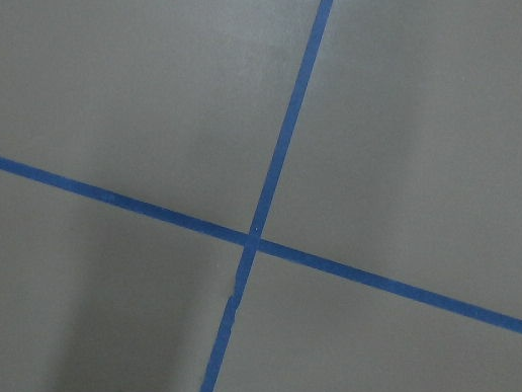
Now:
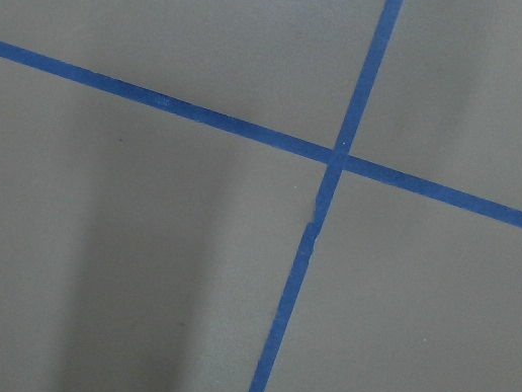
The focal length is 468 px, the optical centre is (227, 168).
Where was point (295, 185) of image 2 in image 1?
[218, 265]
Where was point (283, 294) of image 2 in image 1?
[210, 360]
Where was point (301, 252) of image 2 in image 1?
[225, 322]
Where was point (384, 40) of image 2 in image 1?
[284, 148]
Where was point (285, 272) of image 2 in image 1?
[211, 341]
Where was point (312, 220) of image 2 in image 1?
[232, 294]
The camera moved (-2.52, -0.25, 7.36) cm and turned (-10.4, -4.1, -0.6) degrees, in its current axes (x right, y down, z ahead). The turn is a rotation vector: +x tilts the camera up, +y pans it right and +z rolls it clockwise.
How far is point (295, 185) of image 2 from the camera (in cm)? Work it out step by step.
In image 1: (218, 265)
Lens distortion: small
Without the rotation = (218, 265) rotated by (10.4, 4.1, 0.6) degrees = (251, 179)
Parallax in x = 251 − 295 = -44 px
Pixels from centre = 251 − 227 = 24 px
Depth = (focal length × move right − pixels from centre × move ahead) ÷ parallax = (468 × (-2.52) − 24 × 7.36) ÷ (-44) = (-1179.36 − 176.64) ÷ (-44) = -1356 ÷ (-44) = 30.8 cm
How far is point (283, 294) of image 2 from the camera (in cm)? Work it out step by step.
In image 1: (210, 360)
Lens distortion: small
Without the rotation = (210, 360) rotated by (10.4, 4.1, 0.6) degrees = (242, 267)
Parallax in x = 242 − 283 = -41 px
Pixels from centre = 242 − 227 = 15 px
Depth = (focal length × move right − pixels from centre × move ahead) ÷ parallax = (468 × (-2.52) − 15 × 7.36) ÷ (-41) = (-1179.36 − 110.4) ÷ (-41) = -1289.76 ÷ (-41) = 31.5 cm
